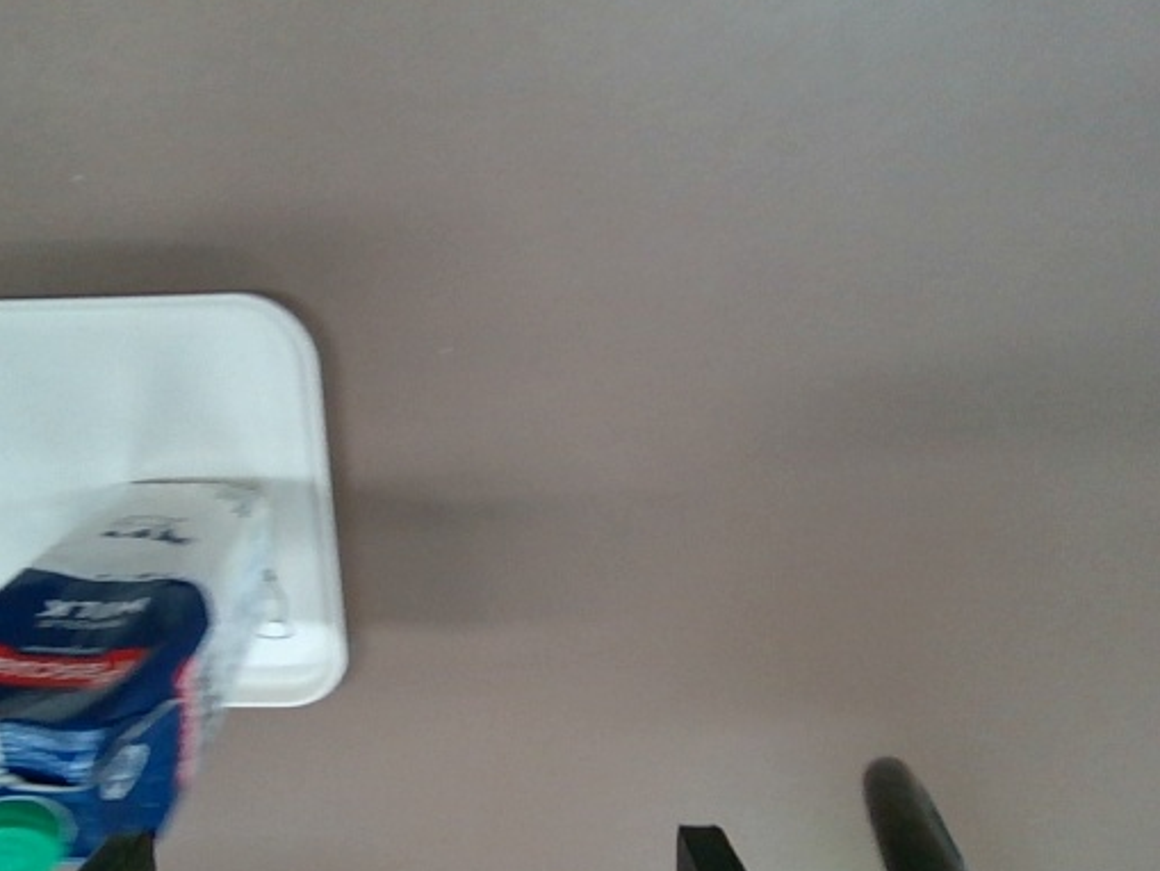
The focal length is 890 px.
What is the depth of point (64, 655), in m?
0.279
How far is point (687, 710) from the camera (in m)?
0.479
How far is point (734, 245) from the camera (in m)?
0.377
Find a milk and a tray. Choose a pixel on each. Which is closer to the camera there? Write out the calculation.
Milk: at (58, 703), depth ≈ 25.5 cm
Tray: at (14, 425), depth ≈ 41.2 cm
Compare the depths: 25.5 < 41.2
Closer: milk
